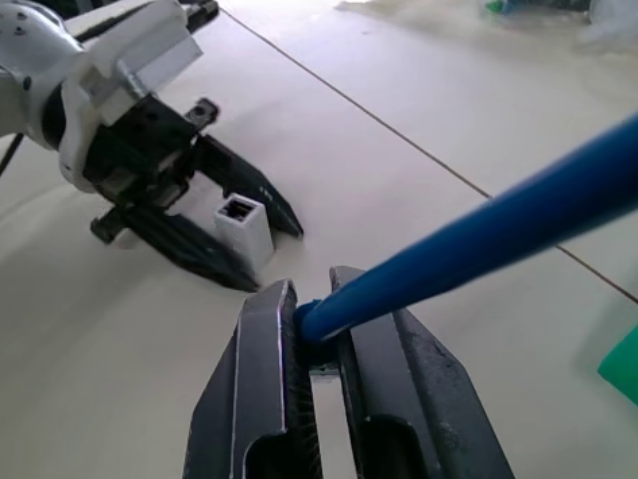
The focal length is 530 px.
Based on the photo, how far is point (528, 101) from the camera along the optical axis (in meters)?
0.39

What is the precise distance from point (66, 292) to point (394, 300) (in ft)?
0.90

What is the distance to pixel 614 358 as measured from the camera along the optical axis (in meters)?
0.22

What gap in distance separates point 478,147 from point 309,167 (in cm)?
10.8

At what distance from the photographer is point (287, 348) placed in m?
0.08

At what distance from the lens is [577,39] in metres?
0.44

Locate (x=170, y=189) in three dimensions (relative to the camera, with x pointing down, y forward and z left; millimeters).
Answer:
(-29, 301, 85)

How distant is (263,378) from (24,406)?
227mm

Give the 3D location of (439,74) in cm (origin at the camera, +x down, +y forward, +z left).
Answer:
(-12.6, 42.4, -9.1)

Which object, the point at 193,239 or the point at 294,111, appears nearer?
the point at 193,239

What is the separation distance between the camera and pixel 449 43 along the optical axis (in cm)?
45.7

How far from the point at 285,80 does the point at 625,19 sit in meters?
0.25

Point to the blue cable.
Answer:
(548, 185)

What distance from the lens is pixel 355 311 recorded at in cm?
6.9

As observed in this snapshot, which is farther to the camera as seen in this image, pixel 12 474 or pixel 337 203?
pixel 337 203

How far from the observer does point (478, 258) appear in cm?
5.7

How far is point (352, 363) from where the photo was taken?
71 millimetres

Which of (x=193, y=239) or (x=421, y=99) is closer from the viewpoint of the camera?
(x=193, y=239)
